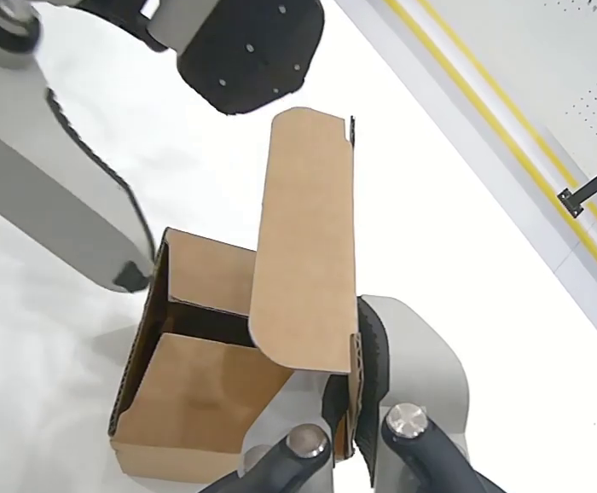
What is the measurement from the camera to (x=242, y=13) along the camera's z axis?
0.150 m

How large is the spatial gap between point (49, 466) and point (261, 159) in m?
0.228

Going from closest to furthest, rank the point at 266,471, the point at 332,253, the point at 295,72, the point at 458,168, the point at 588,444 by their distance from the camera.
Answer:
the point at 266,471, the point at 332,253, the point at 295,72, the point at 588,444, the point at 458,168

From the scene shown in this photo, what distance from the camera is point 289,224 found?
0.106 metres

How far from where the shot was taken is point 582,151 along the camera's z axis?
1789 mm

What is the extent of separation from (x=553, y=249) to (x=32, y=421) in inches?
71.64

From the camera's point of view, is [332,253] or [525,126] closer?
[332,253]

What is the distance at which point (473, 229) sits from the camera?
39.1cm

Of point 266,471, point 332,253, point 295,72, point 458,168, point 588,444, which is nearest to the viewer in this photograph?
point 266,471

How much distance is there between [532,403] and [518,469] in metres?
0.061

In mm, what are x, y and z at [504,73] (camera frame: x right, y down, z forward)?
(1012, -858, 2014)

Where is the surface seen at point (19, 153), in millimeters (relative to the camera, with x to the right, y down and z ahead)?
(-48, -15, 81)

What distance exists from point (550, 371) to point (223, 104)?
0.345 m

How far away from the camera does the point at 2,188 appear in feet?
0.275

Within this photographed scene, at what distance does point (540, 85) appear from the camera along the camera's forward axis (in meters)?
1.894

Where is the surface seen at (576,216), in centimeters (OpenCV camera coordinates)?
(129.2, -14.4, 178.0)

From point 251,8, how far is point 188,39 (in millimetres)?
25

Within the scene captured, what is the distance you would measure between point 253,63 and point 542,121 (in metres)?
2.188

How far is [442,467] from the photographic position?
0.068 metres

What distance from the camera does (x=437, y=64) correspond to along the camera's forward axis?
2012 millimetres

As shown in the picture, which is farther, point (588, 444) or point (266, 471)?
point (588, 444)

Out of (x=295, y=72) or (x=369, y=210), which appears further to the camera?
(x=369, y=210)

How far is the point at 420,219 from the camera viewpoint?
36.5cm
